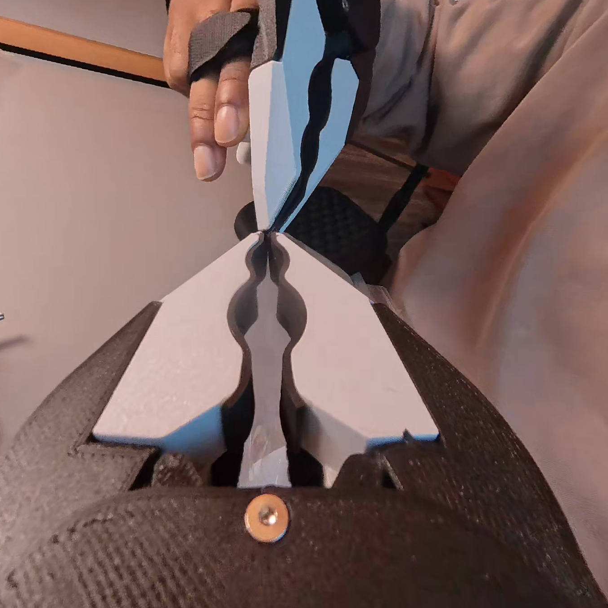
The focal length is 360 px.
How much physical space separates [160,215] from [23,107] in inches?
8.60

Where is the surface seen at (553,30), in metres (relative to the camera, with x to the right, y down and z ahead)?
(0.213, -0.238, 0.314)

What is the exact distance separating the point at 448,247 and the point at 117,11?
2.162 feet

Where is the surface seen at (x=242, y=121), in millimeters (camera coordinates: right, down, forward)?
(-27, -79, 147)

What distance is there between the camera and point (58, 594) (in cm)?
4.4

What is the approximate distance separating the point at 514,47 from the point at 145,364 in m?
0.42

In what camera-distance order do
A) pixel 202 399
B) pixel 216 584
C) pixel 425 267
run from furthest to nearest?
pixel 425 267
pixel 202 399
pixel 216 584

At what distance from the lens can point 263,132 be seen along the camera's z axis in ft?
0.45

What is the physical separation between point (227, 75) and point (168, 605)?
0.17m

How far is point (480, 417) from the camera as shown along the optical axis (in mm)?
74

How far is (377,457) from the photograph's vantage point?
6.6 centimetres

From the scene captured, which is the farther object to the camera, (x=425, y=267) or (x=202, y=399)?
(x=425, y=267)

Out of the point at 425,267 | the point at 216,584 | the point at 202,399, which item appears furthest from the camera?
the point at 425,267

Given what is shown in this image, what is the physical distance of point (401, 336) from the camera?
89 millimetres

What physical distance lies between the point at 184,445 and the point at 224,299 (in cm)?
4.0

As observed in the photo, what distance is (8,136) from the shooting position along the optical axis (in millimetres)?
324

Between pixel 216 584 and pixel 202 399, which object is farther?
pixel 202 399

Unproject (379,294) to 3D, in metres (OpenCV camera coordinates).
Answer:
(0.078, -0.013, 0.398)

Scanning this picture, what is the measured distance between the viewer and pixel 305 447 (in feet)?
0.26

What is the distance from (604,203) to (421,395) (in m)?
0.28

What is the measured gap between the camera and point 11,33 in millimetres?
401

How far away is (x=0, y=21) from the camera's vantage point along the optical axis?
0.39m

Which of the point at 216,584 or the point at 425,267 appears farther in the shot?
the point at 425,267
